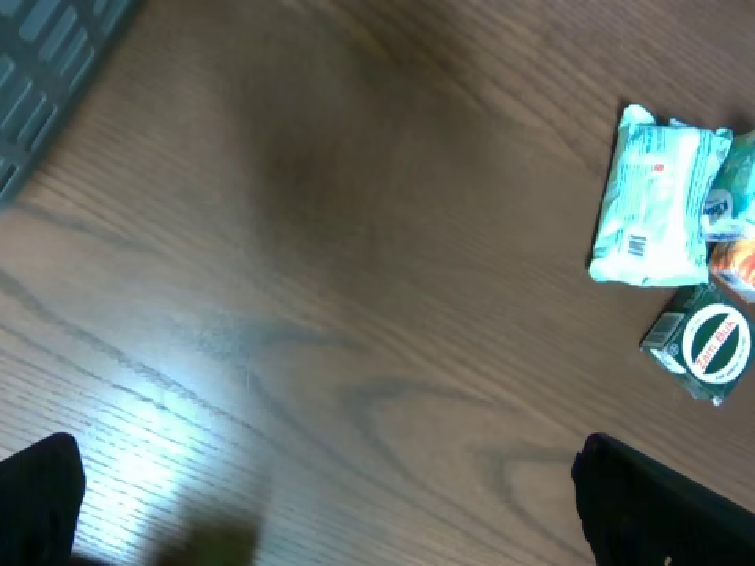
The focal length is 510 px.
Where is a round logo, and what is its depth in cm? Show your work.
Location: (718, 332)
Edge pixels: (717, 304), (717, 382)
Apparent size = 382 - 304 = 78 px
True size ≈ 5.6 cm
Depth = focal length × true size / apparent size = 510 × 5.6 / 78 = 36.6 cm
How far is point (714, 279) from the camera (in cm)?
38.1
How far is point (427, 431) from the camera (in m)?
0.351
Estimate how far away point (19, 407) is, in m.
0.312
